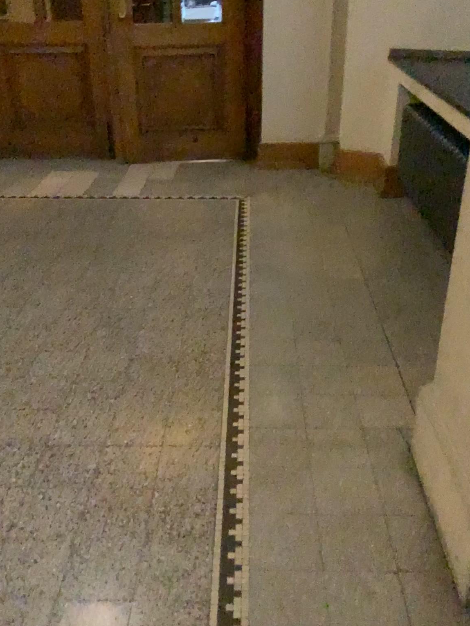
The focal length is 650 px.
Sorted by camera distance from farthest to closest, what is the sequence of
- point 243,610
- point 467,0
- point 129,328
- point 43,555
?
point 467,0 → point 129,328 → point 43,555 → point 243,610

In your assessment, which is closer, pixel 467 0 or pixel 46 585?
pixel 46 585

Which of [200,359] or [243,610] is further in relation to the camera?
[200,359]

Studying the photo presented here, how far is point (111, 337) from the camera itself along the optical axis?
9.52 ft

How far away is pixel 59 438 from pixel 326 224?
238 centimetres

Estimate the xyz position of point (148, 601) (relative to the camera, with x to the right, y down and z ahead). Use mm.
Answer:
(-224, 745, 1709)

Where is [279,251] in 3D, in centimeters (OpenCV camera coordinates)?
(26, -35, 372)

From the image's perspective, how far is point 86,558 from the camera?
6.00ft

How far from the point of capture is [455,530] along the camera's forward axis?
5.60 feet

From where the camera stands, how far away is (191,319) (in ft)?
9.98

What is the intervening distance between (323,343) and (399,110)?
183cm

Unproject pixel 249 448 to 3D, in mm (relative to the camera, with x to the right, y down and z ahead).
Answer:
(49, 462, 2242)

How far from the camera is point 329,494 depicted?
2.04 metres

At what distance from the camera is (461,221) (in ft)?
5.59

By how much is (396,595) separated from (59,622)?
0.86 metres

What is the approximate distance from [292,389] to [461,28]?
9.58 ft

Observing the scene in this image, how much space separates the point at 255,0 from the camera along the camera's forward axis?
482cm

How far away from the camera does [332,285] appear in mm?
3327

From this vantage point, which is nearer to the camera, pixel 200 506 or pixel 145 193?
pixel 200 506

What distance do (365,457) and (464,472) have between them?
550 millimetres

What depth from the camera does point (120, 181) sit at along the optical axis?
4933mm

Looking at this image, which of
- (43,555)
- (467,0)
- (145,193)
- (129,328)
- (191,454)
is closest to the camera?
(43,555)

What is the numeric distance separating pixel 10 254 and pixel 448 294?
2.73m
